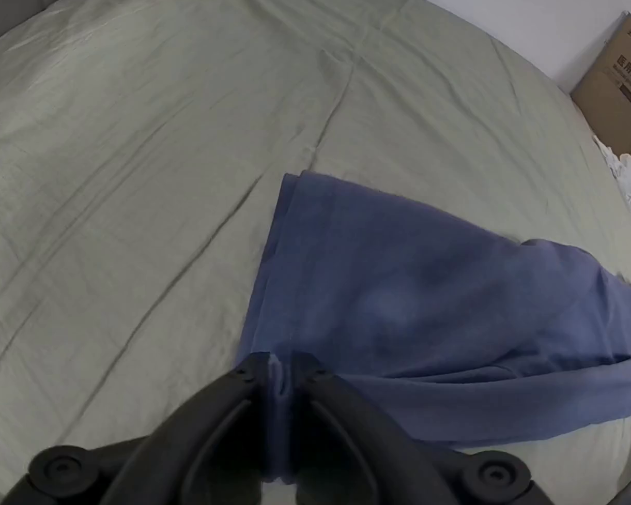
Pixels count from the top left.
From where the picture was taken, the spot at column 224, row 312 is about 13 centimeters away.
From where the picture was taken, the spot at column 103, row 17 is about 23 centimeters away.
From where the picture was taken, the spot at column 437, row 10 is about 61 centimeters away.
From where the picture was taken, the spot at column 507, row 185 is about 25 centimeters away.
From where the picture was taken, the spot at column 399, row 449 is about 6 centimeters away.
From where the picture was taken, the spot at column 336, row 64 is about 26 centimeters away.
